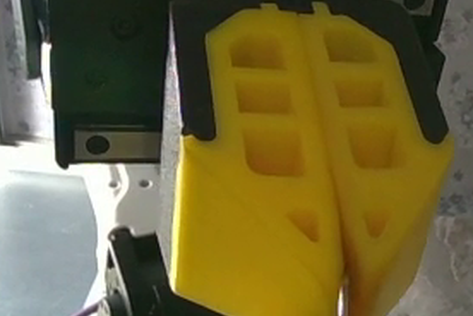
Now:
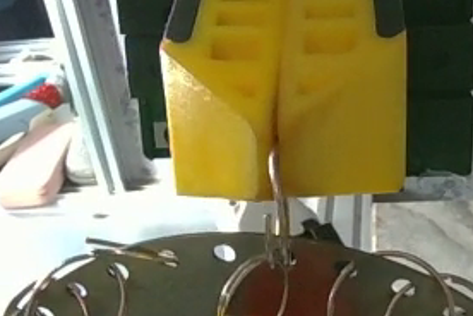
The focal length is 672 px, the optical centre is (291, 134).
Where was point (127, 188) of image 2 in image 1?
[0, 141]
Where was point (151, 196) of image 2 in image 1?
[26, 155]
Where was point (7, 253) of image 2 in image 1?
out of view
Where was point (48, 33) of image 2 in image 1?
out of view
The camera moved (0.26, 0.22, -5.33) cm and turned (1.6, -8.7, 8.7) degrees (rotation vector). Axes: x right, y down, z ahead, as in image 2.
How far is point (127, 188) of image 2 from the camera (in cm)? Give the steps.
In image 1: (0, 141)
Lens distortion: small
With the camera's turn undone = (0, 141) rotated by (-1.6, 8.7, -8.7) degrees = (119, 193)
Disparity in x = 119 - 127 = -8 px, too small to triangulate
Estimated depth ≈ 77.9 cm
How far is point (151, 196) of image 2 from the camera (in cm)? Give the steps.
In image 1: (26, 155)
Lens distortion: small
With the camera's turn undone = (26, 155) rotated by (-1.6, 8.7, -8.7) degrees = (145, 203)
Disparity in y = 203 - 196 = 7 px, too small to triangulate
Estimated depth ≈ 76.5 cm
